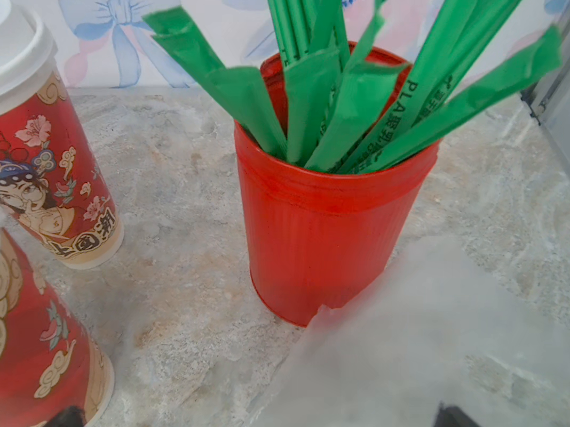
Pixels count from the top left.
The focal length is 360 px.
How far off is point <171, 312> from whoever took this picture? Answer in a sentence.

The range from the camera to point <171, 312> is 0.276 metres.

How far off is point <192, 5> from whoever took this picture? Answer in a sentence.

The range from the camera to point <192, 5> is 0.408 metres.

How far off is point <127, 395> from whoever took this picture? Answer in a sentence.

The range from the camera to point <127, 395> is 0.241 metres.

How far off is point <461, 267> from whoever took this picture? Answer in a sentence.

The range from the camera to point <461, 267> is 0.302 metres.

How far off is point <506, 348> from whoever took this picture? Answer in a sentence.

The range from the camera to point <506, 348> is 0.264 metres.

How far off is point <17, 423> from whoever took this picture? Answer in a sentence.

The range from the camera to point <17, 423> is 0.173 metres.

